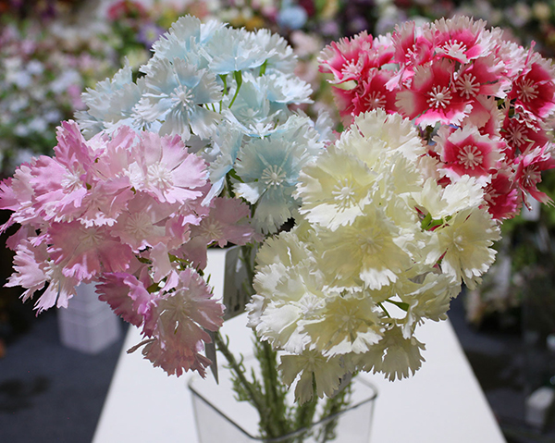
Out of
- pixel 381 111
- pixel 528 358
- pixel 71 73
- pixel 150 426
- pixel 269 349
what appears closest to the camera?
pixel 381 111

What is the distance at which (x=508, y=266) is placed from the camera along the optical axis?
186cm

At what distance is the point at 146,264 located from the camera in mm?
345

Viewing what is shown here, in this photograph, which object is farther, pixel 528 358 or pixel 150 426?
pixel 528 358

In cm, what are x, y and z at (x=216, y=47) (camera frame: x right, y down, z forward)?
(-5, -13, 40)

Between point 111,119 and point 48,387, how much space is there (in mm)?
1601

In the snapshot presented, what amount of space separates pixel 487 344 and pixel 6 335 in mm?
1850

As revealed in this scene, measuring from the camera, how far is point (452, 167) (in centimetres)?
37

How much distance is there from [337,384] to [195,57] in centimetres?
26

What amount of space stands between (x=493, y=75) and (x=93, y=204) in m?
0.28

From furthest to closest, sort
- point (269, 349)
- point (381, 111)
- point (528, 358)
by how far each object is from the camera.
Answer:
point (528, 358) → point (269, 349) → point (381, 111)

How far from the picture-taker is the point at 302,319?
1.10 ft

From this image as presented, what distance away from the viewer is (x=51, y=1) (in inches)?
105

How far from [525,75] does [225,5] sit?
2028 mm

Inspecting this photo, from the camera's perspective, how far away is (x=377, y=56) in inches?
16.5

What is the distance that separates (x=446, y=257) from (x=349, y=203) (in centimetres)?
8

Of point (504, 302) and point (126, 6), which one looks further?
point (126, 6)

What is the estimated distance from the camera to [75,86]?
5.92 ft

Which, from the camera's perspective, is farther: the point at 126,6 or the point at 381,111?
the point at 126,6

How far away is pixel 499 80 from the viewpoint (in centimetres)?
38

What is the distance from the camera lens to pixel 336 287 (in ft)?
1.05

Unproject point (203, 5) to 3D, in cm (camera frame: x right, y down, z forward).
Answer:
(-32, -93, 223)

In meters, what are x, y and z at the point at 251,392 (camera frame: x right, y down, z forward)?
(-0.03, 0.18, 0.54)
